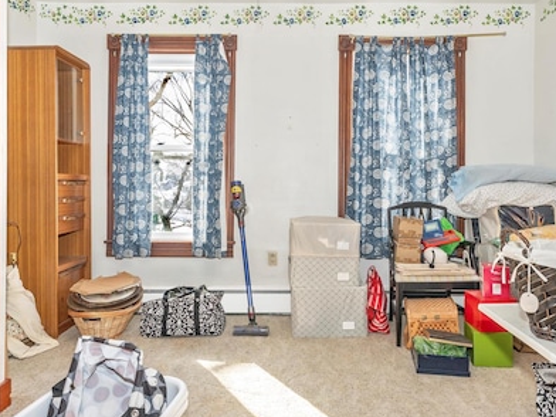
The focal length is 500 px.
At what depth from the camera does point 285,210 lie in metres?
4.13

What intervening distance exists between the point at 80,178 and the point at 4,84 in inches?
61.0

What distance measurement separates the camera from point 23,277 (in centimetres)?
353

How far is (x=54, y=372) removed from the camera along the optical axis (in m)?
2.91

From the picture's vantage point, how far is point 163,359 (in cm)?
310

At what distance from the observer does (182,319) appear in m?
3.53

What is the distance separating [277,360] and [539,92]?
297cm

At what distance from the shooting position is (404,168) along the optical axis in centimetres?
399

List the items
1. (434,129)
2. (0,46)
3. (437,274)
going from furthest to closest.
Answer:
(434,129) → (437,274) → (0,46)

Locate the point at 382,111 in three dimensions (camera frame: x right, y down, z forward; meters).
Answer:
(0.85, -0.79, 4.00)

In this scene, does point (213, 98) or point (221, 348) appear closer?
point (221, 348)

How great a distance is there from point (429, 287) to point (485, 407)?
998 mm

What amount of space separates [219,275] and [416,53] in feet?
7.97

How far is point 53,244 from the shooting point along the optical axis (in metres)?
3.47

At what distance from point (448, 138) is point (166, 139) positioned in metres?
2.35

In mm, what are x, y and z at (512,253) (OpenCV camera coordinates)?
(681, 130, 1411)

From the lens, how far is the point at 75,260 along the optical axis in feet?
12.8

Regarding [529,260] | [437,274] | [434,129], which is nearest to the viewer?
[529,260]

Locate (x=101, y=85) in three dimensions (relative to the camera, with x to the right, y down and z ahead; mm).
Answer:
(-1456, -1012, 4164)

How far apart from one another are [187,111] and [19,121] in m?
1.31

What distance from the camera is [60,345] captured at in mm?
3396

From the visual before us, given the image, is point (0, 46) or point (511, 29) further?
point (511, 29)

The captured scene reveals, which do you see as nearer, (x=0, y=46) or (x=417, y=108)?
(x=0, y=46)
